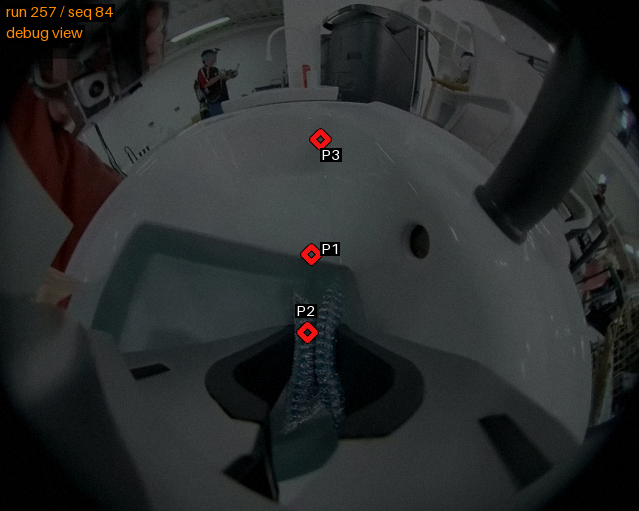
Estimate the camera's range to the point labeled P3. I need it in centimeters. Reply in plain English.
Close to 20.1 centimetres.
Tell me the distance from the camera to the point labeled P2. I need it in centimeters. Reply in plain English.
9.1 centimetres.
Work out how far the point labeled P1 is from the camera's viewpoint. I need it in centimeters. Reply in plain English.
17.3 centimetres from the camera.
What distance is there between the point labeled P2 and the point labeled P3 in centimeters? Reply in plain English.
Roughly 25.4 centimetres.
